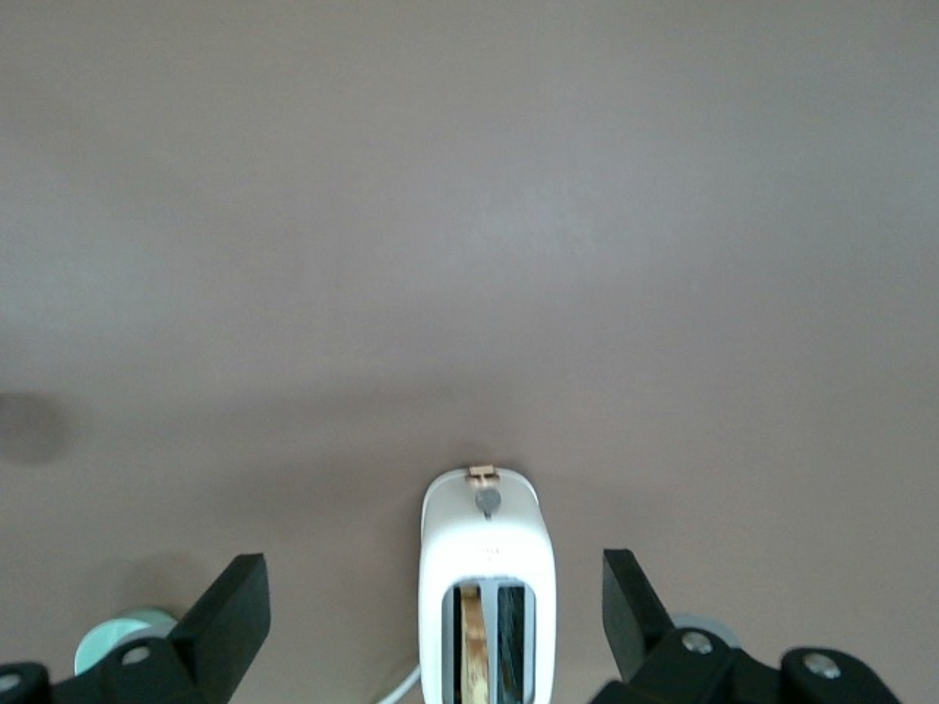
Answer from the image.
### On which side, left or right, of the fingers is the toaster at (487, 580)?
I'd say right.

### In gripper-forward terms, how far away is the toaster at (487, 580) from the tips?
I'd say 36.8 centimeters.

